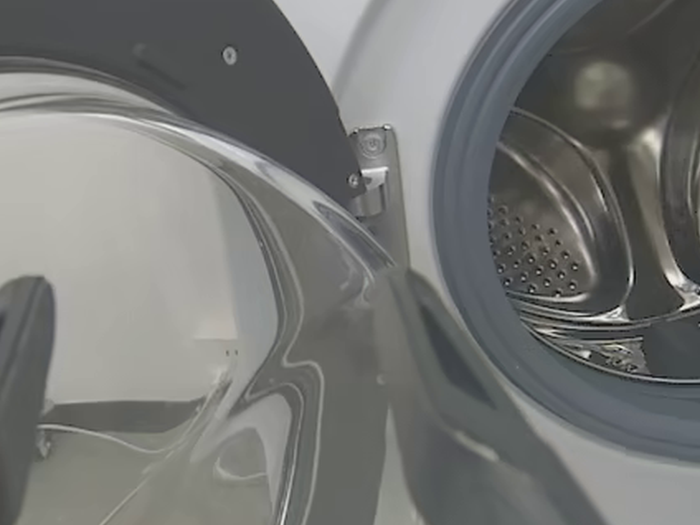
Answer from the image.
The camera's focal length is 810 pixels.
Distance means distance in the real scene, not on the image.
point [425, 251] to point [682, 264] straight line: 47.9 cm.
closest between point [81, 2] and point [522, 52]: Point [81, 2].
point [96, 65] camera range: 27.9 cm.
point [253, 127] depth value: 35.3 cm.
